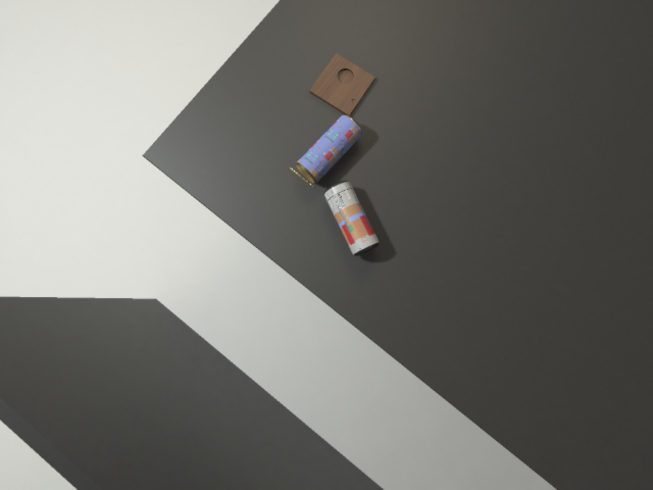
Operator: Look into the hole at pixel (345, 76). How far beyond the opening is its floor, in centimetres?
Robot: 0.7
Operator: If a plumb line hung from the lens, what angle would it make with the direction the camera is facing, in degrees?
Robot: 7
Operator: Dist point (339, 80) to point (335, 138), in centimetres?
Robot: 15.1
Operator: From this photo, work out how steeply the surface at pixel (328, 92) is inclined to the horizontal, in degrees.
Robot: 0
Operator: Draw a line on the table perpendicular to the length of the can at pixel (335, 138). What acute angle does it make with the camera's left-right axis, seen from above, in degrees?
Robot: 42
